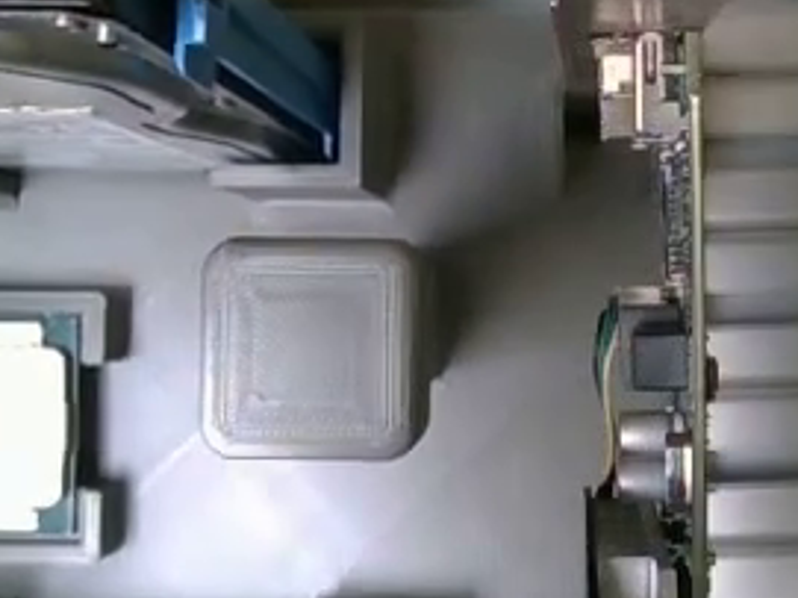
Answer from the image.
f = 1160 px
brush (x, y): no brush in view
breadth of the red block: not in frame
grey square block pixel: (319, 346)
